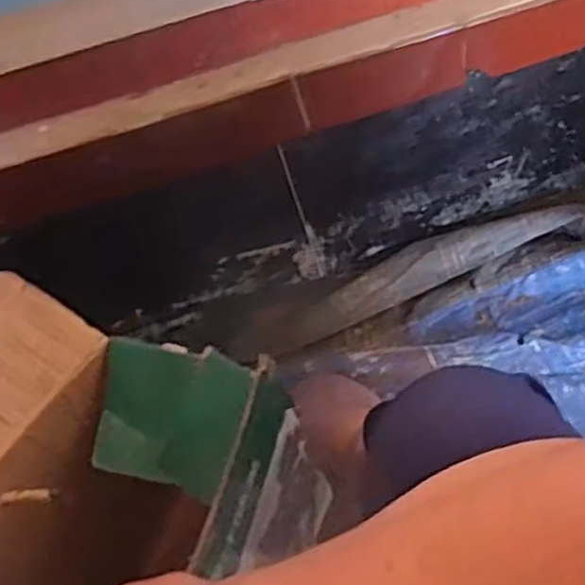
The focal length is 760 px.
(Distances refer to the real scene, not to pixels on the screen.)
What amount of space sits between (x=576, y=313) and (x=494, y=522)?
0.61 m

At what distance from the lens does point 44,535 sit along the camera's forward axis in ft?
2.21

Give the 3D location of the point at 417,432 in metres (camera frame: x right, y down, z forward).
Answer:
(0.067, 0.071, 0.406)

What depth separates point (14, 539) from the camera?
621mm

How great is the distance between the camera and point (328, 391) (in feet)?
2.77

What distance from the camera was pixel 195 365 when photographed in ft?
1.76

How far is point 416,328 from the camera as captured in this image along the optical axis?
2.960 ft

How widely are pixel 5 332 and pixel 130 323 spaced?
381mm

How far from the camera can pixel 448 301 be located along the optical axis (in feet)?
2.97

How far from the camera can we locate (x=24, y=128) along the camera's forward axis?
0.61m

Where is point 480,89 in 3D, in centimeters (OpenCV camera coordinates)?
(18.7, -20.2, 71.6)

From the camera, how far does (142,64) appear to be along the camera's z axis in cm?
58.6

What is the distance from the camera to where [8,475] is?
1.808ft

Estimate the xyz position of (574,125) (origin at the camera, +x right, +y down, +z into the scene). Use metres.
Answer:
(0.322, -0.190, 0.811)
